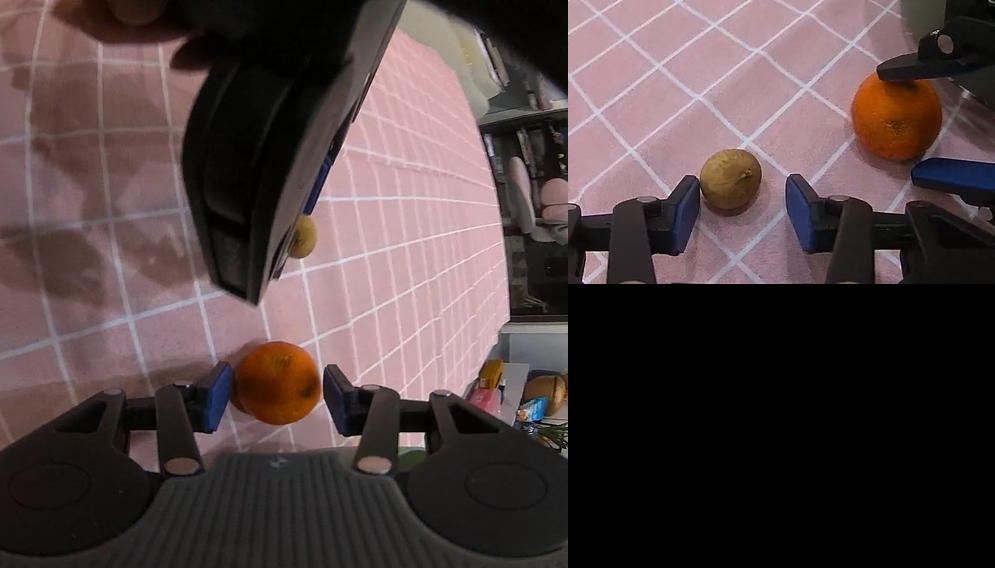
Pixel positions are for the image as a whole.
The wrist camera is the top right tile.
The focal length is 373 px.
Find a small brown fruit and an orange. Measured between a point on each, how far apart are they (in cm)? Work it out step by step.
Small brown fruit: pixel (731, 179), depth ≈ 16.0 cm
Orange: pixel (897, 115), depth ≈ 16.2 cm
Difference in the image plane ≈ 8.1 cm
Depth difference = 16.2 - 16.0 = 0.2 cm
Total distance = sqrt(difference in the image plane^2 + depth difference^2) = sqrt(8.1^2 + 0.2^2) = 8.1 cm
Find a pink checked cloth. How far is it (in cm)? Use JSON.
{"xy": [592, 3], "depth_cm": 27.7}
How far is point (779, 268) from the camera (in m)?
0.16
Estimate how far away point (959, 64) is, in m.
0.11
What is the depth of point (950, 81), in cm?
21.0
